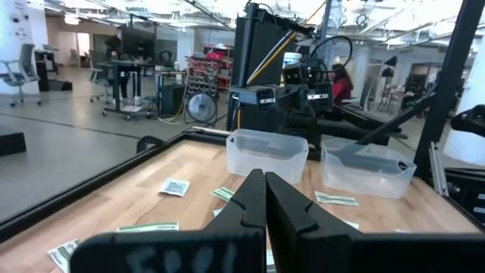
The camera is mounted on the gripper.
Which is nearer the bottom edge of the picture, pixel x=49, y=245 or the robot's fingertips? pixel x=49, y=245
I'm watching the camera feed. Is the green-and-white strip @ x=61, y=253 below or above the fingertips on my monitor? below
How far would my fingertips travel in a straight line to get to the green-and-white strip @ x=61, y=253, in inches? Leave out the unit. 11.9
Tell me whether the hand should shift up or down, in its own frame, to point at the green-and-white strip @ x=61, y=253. down
